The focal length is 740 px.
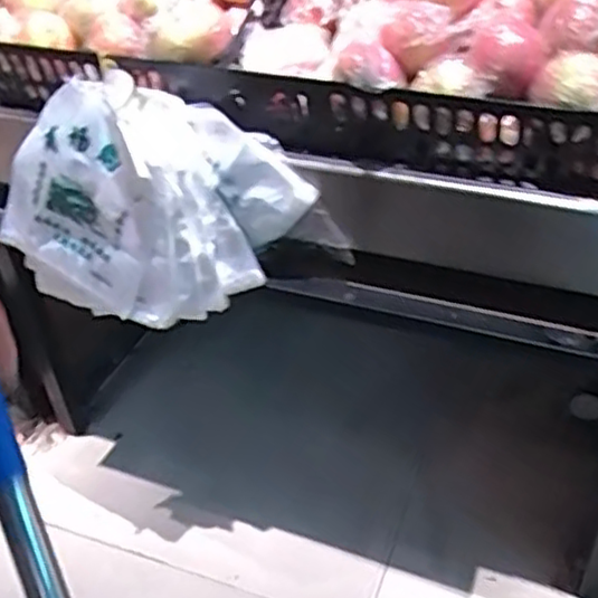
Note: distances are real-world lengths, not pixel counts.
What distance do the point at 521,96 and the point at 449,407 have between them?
91.7 centimetres

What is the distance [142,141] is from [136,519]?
0.87 m

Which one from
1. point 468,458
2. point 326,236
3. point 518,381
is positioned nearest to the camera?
point 326,236

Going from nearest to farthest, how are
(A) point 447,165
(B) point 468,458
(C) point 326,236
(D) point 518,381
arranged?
(A) point 447,165 → (C) point 326,236 → (B) point 468,458 → (D) point 518,381

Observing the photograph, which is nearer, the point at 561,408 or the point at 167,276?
the point at 167,276

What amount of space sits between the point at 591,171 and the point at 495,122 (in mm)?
126

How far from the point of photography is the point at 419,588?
1.37 meters

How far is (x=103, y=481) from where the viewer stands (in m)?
1.61

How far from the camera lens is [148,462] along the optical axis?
5.534 ft

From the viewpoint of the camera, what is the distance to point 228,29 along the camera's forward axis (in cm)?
101.9

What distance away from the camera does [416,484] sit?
1592mm

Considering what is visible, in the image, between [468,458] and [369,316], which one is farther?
[468,458]

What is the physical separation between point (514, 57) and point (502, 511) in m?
0.95

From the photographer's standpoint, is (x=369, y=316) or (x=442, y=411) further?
(x=442, y=411)

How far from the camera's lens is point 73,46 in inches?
42.33

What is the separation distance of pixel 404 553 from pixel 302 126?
3.124 ft

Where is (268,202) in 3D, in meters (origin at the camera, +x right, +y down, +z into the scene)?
(-0.041, -0.130, 1.002)

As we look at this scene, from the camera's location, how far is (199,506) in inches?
62.05

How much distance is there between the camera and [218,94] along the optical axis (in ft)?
3.23

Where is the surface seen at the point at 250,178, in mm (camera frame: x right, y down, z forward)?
(-64, -161, 993)

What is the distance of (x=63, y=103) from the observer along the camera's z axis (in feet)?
3.55

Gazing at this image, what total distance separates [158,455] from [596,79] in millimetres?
1277

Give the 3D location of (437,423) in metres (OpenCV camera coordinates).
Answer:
(0.303, 0.271, 1.618)
